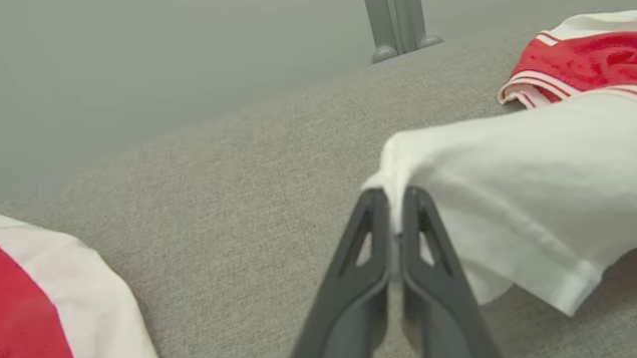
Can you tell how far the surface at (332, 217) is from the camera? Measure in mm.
267 mm

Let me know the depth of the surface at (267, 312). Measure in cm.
23.1 cm

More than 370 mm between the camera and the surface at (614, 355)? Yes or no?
No

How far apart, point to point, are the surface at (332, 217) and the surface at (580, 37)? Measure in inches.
8.4 in

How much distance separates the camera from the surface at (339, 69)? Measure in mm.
742 mm

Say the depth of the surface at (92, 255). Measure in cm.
26.8 cm

